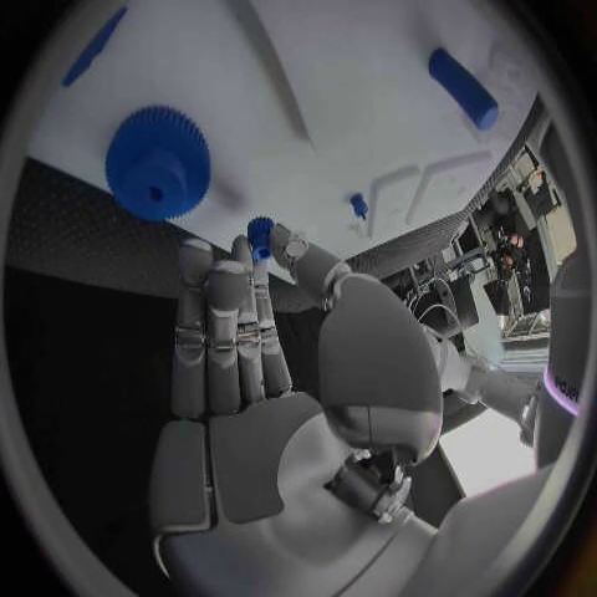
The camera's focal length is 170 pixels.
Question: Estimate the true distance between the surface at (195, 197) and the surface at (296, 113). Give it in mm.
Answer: roughly 68mm

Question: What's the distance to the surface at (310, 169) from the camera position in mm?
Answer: roughly 111mm

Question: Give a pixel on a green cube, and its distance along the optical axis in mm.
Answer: There isn't a green cube in this view.

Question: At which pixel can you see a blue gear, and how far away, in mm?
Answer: (158, 163), 48mm

